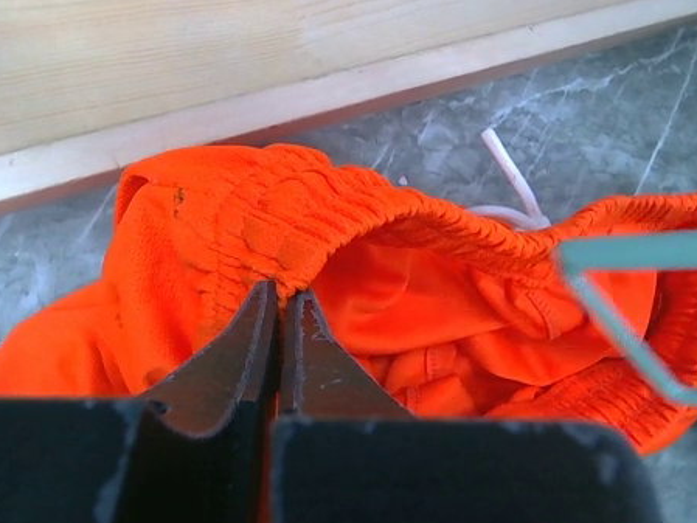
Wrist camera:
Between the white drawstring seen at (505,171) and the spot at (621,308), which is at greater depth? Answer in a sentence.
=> The white drawstring seen at (505,171) is the farther one.
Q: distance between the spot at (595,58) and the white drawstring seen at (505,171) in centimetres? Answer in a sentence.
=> That's roughly 10.7 cm.
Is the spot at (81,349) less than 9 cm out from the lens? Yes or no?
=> No.
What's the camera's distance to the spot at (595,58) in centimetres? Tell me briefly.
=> 38.8 cm.
